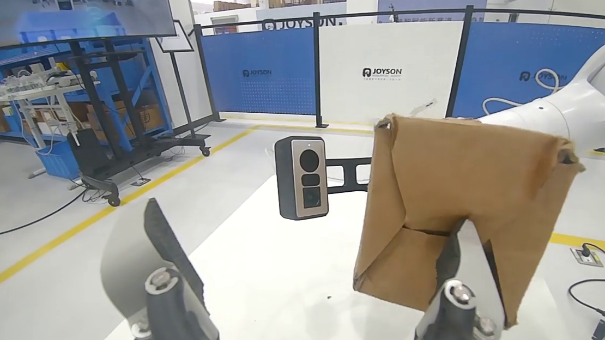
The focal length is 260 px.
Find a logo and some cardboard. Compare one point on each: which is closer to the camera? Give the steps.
Logo: at (373, 74), depth ≈ 266.4 cm
Cardboard: at (435, 172), depth ≈ 11.3 cm
Depths: 11.3 < 266.4
Answer: cardboard
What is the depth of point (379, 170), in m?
0.122
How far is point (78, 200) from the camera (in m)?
1.877
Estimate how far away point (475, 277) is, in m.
0.087
